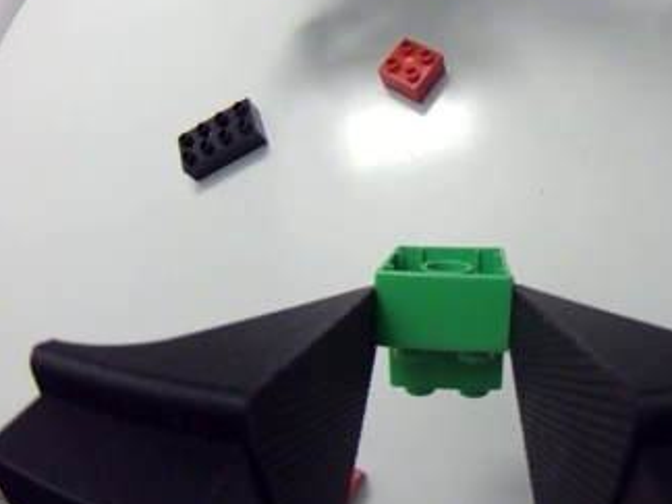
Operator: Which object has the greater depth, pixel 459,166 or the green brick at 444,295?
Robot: pixel 459,166
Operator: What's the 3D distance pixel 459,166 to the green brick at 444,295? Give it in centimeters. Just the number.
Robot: 18.9
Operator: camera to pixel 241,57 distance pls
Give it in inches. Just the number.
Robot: 14.1
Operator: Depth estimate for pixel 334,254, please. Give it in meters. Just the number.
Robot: 0.290
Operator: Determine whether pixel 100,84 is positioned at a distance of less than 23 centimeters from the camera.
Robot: No.
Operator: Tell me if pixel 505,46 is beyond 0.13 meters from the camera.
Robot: Yes.
